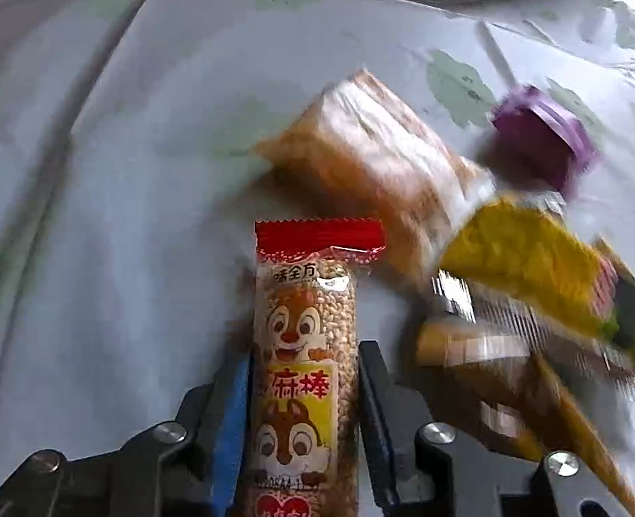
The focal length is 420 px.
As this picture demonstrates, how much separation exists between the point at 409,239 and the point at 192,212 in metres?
0.081

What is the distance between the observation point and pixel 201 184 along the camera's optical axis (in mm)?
159

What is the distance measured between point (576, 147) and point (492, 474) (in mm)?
177

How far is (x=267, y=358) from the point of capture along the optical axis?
4.13 inches

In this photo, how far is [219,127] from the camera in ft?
0.574

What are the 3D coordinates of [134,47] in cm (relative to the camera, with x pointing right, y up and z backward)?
(-10.1, 11.6, -19.7)

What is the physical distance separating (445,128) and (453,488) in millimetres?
179

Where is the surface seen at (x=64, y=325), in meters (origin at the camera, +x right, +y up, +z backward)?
(-0.084, -0.023, -0.122)

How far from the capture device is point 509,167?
196 millimetres

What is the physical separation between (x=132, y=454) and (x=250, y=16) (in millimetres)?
243

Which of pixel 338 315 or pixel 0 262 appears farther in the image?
pixel 0 262

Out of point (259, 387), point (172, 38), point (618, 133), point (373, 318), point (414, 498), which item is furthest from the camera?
point (618, 133)

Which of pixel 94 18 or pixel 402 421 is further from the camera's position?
pixel 94 18

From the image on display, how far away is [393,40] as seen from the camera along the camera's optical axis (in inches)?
9.26

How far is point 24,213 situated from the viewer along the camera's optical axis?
5.63 inches

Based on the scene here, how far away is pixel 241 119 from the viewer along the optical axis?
18.0cm

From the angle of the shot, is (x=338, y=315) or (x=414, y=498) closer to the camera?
(x=414, y=498)

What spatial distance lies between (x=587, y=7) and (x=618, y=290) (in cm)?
71.2

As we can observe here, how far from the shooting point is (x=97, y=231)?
14.0cm

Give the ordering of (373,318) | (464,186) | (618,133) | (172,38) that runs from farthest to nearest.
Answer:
(618,133), (172,38), (464,186), (373,318)

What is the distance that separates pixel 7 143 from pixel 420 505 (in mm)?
217

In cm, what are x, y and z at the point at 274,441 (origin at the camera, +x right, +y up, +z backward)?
(-1.0, -4.2, -9.1)

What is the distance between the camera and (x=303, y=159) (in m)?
0.151
